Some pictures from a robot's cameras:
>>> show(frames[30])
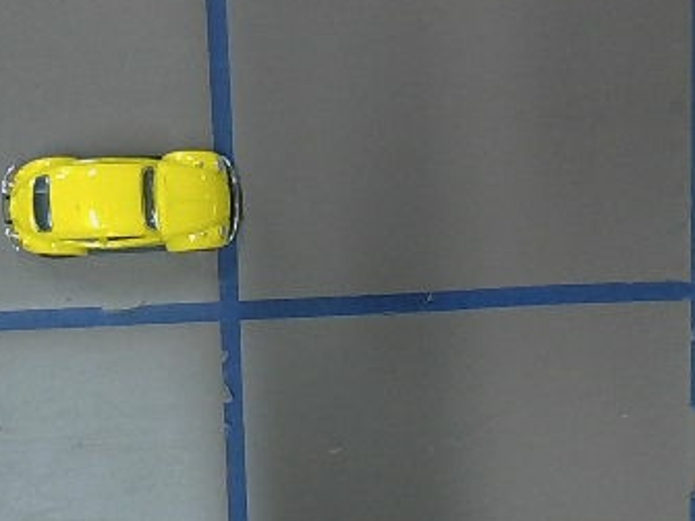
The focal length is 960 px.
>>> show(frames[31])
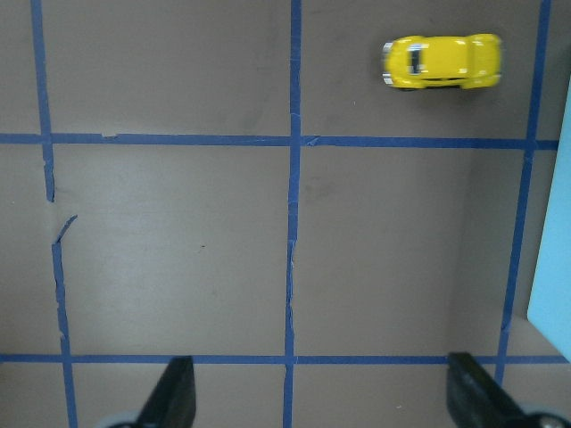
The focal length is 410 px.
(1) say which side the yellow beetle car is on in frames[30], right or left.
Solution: left
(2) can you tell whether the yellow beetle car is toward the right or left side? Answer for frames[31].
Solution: right
